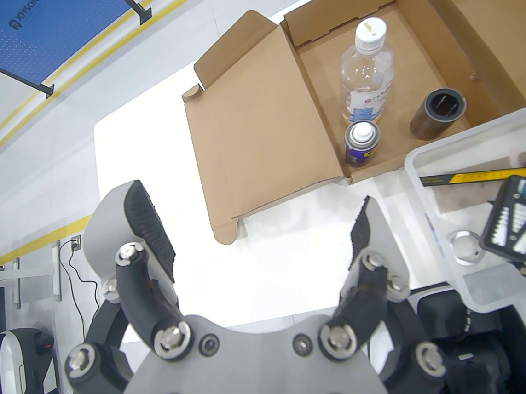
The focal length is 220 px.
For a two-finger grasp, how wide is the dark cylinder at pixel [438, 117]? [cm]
5 cm

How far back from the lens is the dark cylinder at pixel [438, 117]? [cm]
About 28 cm from the camera.

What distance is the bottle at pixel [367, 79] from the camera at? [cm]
Roughly 26 cm from the viewpoint.

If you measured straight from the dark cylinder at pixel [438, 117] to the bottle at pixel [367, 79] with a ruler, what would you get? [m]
My estimate is 0.12 m.

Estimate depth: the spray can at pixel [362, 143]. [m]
It's 0.28 m away.

